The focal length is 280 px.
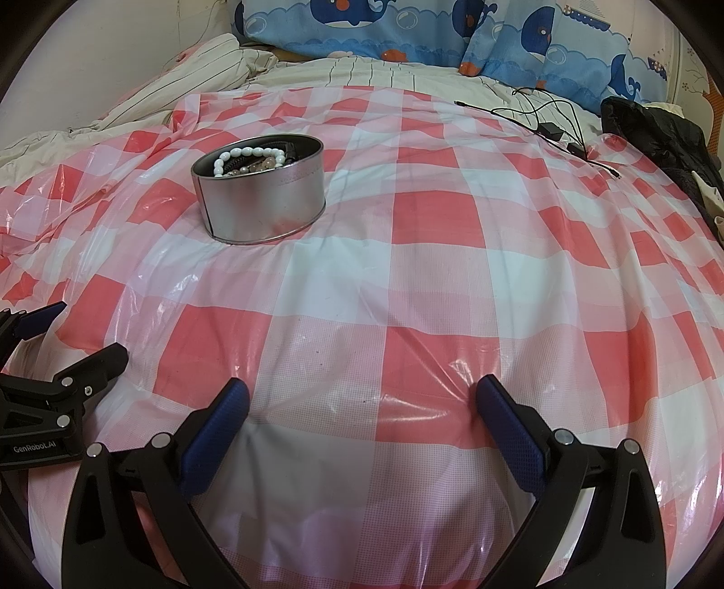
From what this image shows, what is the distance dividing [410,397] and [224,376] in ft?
0.269

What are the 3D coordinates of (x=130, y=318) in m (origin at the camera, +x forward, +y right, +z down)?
(0.124, -0.139, 0.008)

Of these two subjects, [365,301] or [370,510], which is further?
[365,301]

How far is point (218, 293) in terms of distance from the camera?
140 millimetres

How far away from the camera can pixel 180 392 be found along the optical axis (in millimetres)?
106

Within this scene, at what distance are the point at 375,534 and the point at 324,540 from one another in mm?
18

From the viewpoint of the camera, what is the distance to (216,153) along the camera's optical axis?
180 mm

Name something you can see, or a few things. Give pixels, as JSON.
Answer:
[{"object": "black garment", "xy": [660, 135]}, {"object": "white bead bracelet", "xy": [246, 152]}]

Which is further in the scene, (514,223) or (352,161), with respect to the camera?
(352,161)

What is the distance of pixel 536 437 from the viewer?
0.213 ft

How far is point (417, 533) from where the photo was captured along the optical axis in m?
0.071

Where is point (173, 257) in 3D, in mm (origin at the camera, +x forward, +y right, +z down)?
(155, -128, -32)

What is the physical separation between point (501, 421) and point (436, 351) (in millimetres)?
44

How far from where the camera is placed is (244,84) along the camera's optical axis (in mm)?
572

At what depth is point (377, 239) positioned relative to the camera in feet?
0.525

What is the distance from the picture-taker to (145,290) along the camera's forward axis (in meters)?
0.137

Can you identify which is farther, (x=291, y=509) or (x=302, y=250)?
(x=302, y=250)

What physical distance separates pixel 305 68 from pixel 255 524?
94.7 centimetres
